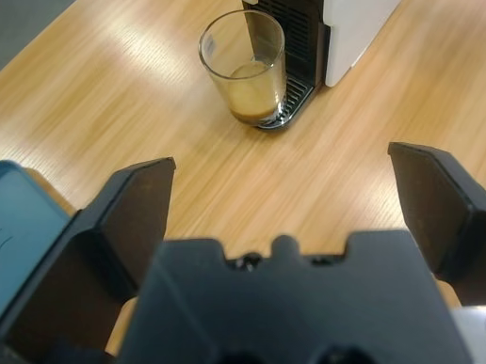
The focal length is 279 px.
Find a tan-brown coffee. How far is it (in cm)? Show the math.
Pixel: (252, 103)
Edge pixels: (240, 11), (245, 121)
Span in the image = sqrt((245 - 240)^2 + (121 - 11)^2) = 110 px
Real span ≈ 9.8 cm
Depth = focal length * real span / span in the image = 279 * 9.8 / 110 = 24.9 cm
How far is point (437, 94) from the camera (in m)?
0.320
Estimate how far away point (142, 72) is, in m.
0.363
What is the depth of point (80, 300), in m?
0.069
